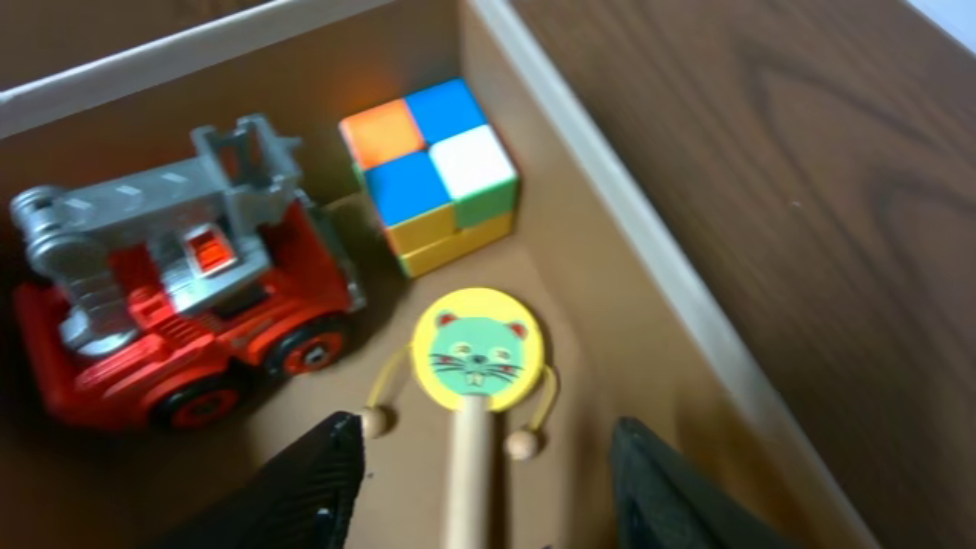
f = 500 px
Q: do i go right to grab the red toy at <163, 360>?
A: no
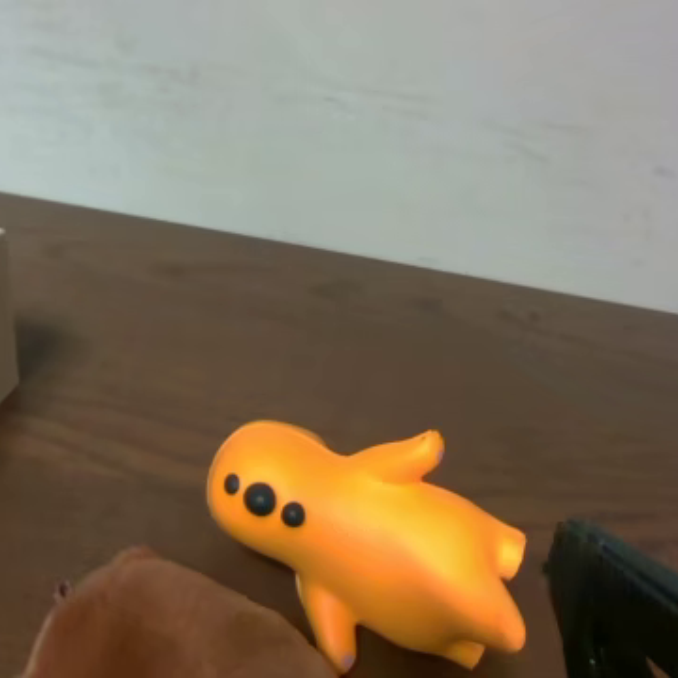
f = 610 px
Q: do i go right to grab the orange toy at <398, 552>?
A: yes
